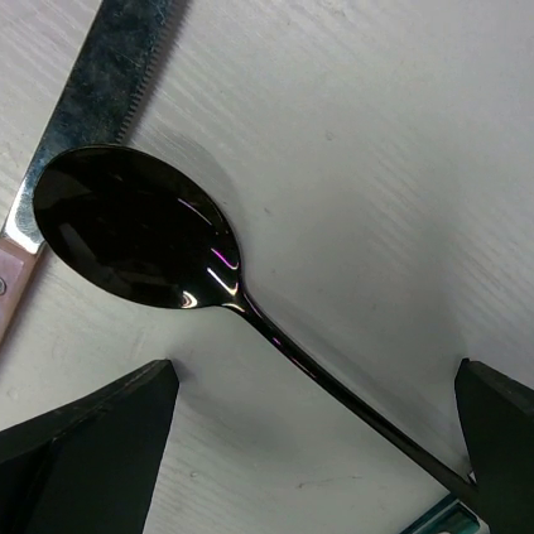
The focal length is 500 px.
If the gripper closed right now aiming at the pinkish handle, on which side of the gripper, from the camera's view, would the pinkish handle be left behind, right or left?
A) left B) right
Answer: A)
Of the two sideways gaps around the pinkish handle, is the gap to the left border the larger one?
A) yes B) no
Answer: B)
